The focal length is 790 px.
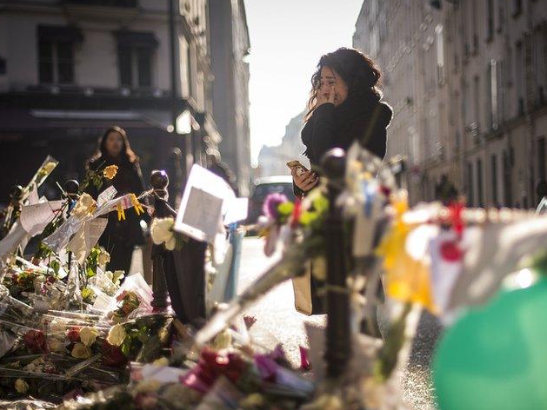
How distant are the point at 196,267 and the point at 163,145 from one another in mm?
26146

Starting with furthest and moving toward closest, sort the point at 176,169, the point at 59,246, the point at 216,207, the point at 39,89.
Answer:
1. the point at 39,89
2. the point at 176,169
3. the point at 59,246
4. the point at 216,207

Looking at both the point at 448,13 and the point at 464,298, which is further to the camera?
the point at 448,13

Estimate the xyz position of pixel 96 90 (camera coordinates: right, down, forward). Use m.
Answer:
(-6.39, -4.14, 28.95)

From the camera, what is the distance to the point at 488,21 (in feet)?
102

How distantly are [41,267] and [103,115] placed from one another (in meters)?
24.2

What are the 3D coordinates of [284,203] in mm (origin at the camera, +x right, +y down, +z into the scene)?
(31, -4, 2159)

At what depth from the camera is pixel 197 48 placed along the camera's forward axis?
37.1 meters

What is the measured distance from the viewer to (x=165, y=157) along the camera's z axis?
28493 millimetres

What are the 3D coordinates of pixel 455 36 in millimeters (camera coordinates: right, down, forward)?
(8524, -7934, 36794)

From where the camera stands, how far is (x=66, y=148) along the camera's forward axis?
93.2 ft

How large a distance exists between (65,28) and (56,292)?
2652 centimetres

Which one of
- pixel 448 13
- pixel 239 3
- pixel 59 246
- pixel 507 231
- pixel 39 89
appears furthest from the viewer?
pixel 239 3

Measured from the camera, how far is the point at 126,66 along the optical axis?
29.7 metres

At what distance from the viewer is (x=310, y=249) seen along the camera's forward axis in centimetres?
199

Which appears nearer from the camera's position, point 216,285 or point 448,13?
point 216,285

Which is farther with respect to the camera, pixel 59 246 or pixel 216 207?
pixel 59 246

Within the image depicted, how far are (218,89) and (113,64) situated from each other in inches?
1075

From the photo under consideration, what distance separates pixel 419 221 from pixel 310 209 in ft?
1.39

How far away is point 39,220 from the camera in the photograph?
4.30 metres

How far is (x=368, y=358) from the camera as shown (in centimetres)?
187

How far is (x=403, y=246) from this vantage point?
1755 millimetres

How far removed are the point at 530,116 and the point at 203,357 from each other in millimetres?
25184
